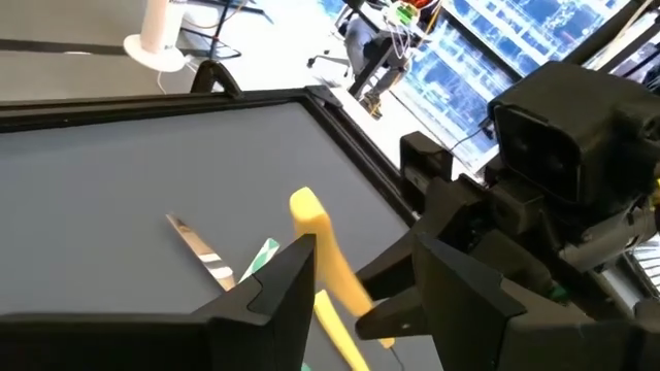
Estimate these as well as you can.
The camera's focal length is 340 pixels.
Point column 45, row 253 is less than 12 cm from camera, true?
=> no
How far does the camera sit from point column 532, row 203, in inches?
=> 5.9 in
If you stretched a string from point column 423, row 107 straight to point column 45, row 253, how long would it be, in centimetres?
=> 342.7 cm
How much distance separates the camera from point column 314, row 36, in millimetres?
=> 3288 mm
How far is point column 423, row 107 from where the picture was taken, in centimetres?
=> 336.7 cm
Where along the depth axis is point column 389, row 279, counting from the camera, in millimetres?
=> 161 mm
